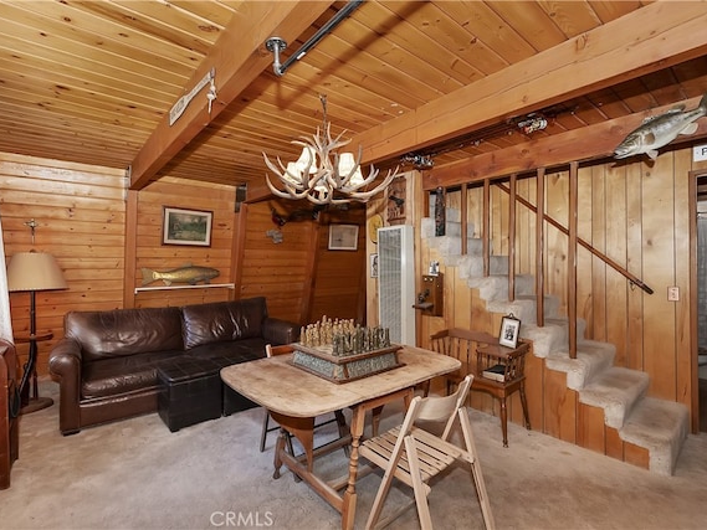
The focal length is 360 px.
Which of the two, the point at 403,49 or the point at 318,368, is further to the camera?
the point at 318,368

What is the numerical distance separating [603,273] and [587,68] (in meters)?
2.40

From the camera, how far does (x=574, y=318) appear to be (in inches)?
114

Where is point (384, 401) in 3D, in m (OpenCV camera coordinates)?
(0.17, 0.76, 2.03)

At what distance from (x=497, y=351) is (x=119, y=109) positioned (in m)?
3.30

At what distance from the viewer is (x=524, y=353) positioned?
305 centimetres

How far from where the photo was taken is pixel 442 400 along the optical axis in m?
1.72

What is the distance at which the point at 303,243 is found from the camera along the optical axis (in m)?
5.59

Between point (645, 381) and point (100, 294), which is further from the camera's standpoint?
point (100, 294)

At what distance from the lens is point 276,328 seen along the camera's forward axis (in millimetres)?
4304

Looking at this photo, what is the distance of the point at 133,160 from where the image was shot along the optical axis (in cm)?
365

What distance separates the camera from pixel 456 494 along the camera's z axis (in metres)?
2.15

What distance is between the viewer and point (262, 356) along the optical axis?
3.67 metres

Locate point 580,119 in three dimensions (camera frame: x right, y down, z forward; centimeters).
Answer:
(164, -105, 265)

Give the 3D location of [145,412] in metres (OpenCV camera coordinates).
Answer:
(-1.83, 1.30, 3.19)

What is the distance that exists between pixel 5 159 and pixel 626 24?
479 centimetres

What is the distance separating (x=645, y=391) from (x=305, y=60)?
3.72m

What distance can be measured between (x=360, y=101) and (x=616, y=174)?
2.59 meters

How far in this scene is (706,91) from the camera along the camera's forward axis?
2.21 m

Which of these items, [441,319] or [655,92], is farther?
[441,319]

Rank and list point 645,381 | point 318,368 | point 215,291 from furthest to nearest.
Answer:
point 215,291 > point 645,381 > point 318,368

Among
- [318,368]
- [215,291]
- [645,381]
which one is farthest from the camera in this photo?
[215,291]

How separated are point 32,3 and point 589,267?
4.27 meters
